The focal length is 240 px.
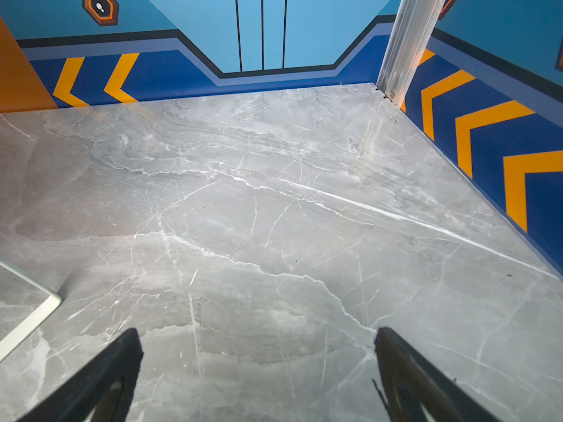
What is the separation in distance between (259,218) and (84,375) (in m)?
0.167

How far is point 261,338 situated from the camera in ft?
0.528

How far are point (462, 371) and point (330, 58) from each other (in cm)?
42.7

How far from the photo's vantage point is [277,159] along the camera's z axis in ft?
0.915

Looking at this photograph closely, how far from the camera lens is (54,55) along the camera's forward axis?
32.1 centimetres

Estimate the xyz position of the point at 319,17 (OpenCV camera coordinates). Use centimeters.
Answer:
(5.7, -28.1, 37.0)

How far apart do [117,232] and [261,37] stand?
0.344 metres

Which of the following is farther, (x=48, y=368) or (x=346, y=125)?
(x=346, y=125)

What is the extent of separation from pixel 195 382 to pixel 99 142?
0.966 feet

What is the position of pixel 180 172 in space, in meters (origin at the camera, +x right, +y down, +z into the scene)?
(-0.115, -0.041, 0.257)

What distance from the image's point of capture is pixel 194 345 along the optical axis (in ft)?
0.507

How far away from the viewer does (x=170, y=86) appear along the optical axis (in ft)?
1.272

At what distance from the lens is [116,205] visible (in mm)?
223

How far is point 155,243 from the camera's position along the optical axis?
7.85 inches

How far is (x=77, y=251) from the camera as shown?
0.189 metres

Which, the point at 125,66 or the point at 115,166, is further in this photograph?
the point at 125,66

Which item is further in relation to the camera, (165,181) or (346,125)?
(346,125)
